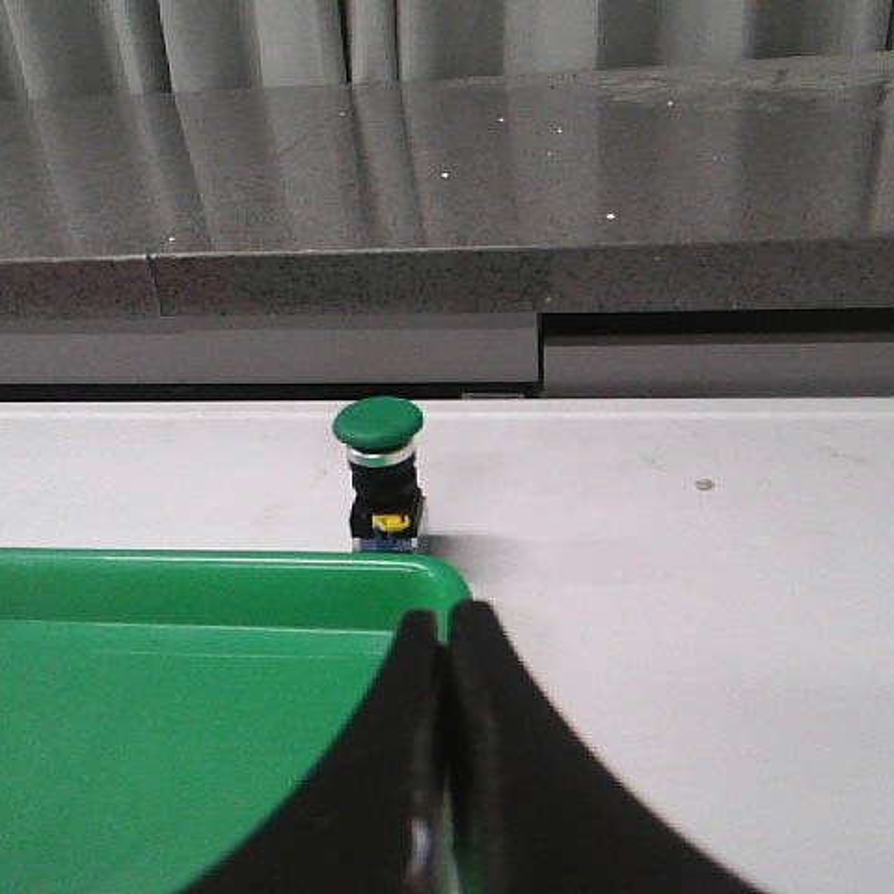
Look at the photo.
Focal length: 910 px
1. Which way is the green button from the fingertips, left or right, and how far?
31 millimetres left
2. Measured only along the gripper's pointing direction, how far away from the fingertips is the green button?
261 millimetres
